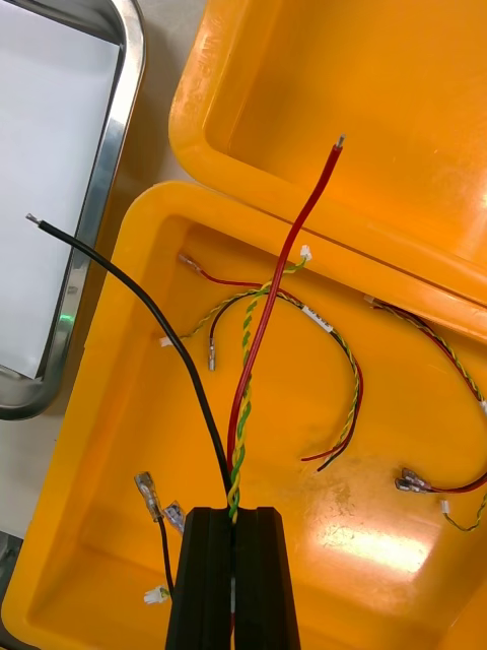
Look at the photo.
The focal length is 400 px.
### Tell me how far into the scene the spot at (186, 260) sits, measured from the camera. Use centimetres. A rough figure will do. Number only.
24

### Can you see whether the spot at (352, 54) or the spot at (137, 360) is farther from the camera?
spot at (137, 360)

### Depth estimate for the spot at (20, 612), please. Use centimetres. A rough figure will do. Number only.
25

### What is the distance between the camera and the spot at (372, 334)? Use centimetres. A rough figure will do. Number only.
26

